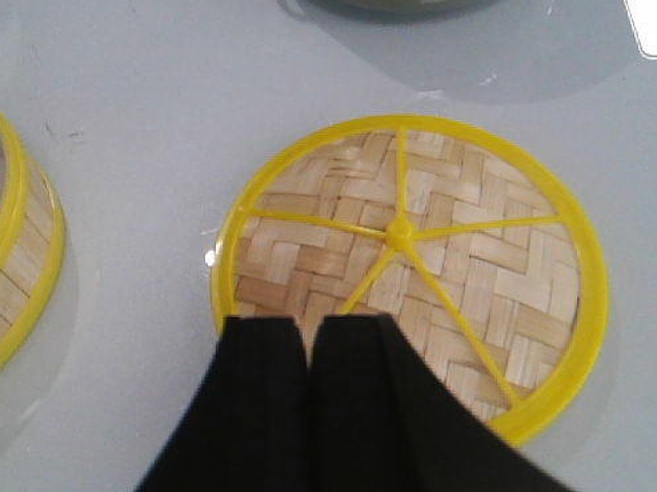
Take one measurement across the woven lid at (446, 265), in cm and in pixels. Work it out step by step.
Real span: about 21.7 cm
Opposite edges: (248, 184), (602, 330)
Span in pixels = sqrt((602 - 248)^2 + (330 - 184)^2) = 383 px
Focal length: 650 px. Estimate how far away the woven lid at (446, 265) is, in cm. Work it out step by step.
Depth = focal length * real span / span in pixels = 650 * 21.7 / 383 = 36.8 cm
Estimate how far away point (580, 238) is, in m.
0.373
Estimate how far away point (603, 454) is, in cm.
32.8
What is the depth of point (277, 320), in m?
0.113
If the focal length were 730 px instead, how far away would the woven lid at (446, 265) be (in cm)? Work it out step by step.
Depth = focal length * real span / span in pixels = 730 * 21.7 / 383 = 41.4 cm
